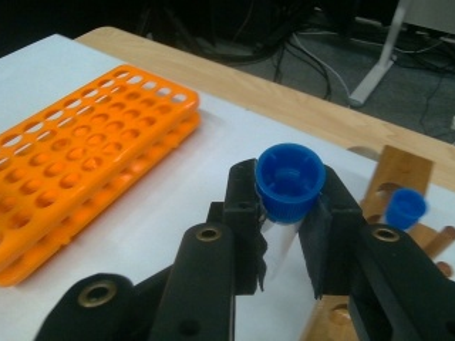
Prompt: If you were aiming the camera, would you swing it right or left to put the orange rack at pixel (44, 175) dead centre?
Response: left

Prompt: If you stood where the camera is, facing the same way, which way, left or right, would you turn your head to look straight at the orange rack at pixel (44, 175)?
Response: left

